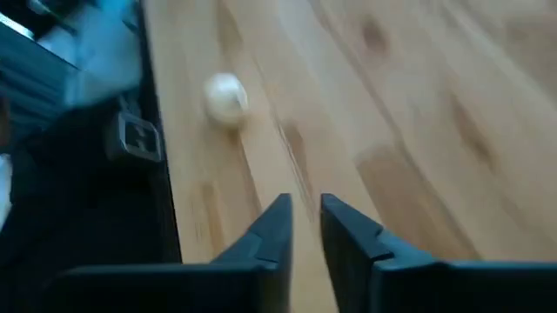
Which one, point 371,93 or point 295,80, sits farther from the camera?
point 295,80

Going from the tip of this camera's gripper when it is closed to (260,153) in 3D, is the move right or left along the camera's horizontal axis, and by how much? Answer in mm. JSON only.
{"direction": "left", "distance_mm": 32}

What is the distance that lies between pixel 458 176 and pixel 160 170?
28.1 cm

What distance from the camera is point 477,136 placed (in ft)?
0.642

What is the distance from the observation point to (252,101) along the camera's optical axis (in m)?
0.290

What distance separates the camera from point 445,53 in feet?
0.728

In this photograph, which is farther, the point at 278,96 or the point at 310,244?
the point at 278,96

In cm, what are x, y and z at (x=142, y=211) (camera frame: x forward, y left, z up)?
(31.1, 15.5, -5.9)

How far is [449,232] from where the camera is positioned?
0.186m

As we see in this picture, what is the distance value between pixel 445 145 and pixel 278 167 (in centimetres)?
13.2

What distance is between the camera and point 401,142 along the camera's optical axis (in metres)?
0.216

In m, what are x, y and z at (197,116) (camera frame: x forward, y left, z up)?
(0.317, 0.095, 0.046)

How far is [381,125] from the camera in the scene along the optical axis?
0.743 ft

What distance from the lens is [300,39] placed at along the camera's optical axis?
287 millimetres

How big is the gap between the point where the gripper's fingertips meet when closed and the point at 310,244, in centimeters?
12.4

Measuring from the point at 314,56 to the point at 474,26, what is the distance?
13.1cm

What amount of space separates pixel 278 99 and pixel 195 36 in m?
0.170

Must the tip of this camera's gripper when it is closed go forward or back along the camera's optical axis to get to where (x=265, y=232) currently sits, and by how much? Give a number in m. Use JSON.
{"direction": "back", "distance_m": 0.037}

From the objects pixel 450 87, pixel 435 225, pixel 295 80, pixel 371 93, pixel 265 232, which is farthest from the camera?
pixel 295 80

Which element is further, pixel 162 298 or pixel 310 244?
pixel 310 244

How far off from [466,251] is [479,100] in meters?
0.106

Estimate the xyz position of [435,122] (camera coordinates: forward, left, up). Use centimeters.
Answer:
(21.0, -11.3, 2.7)

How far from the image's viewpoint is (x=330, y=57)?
0.872 ft

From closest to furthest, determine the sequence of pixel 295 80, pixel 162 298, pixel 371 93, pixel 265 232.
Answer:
1. pixel 162 298
2. pixel 265 232
3. pixel 371 93
4. pixel 295 80

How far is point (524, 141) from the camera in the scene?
0.602 ft

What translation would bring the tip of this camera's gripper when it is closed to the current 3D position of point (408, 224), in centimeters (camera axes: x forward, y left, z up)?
(8.8, -7.7, -2.8)

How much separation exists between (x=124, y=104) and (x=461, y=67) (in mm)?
342
